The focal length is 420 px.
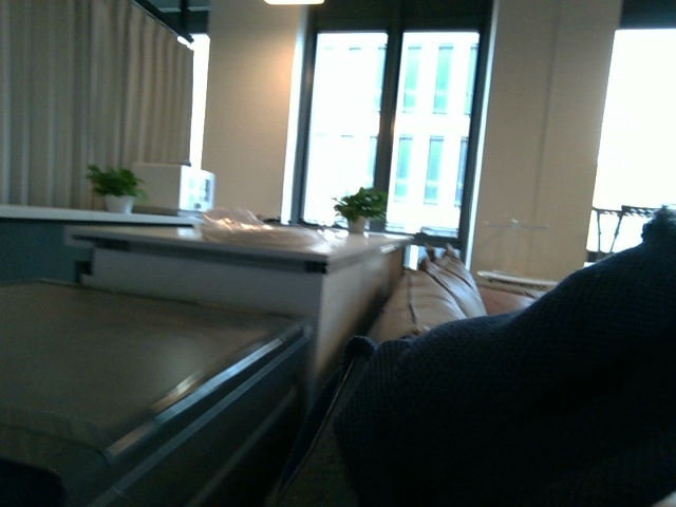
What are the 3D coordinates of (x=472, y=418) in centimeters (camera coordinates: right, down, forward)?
(2.1, 2.5, 6.5)

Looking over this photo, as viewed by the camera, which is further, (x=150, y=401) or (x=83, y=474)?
(x=150, y=401)

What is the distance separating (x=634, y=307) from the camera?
6.2 centimetres

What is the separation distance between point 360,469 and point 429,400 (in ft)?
0.049

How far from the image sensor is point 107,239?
834 mm

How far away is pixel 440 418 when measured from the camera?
2.70 inches

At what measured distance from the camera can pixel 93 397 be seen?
35.1cm

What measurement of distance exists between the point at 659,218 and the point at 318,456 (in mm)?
67

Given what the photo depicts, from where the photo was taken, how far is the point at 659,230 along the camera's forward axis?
66mm

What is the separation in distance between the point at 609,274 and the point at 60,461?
0.310 meters

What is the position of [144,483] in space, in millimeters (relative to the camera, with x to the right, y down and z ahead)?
(-145, 168, 311)

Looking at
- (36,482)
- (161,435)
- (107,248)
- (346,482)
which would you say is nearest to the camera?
(346,482)

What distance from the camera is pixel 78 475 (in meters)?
0.250

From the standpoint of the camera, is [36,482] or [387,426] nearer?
[387,426]

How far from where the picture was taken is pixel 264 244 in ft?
2.554

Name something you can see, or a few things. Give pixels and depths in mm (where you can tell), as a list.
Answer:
- white counter [233,252]
- brown sofa [433,297]: 921 mm
- dark navy clothes [518,402]

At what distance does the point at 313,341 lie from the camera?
0.735 m

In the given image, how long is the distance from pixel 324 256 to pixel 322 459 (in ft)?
2.206
